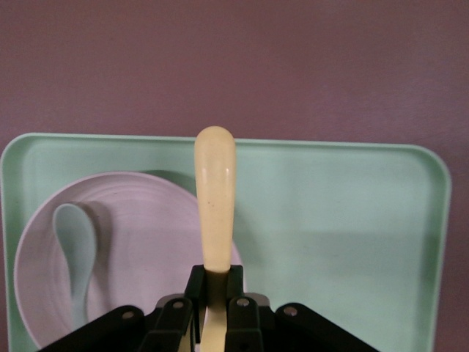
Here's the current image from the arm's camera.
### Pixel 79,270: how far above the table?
around 0.02 m

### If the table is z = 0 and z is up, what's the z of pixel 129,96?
around 0.00 m

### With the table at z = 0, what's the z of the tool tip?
around 0.09 m

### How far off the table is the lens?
around 0.24 m

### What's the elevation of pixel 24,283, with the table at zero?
around 0.03 m

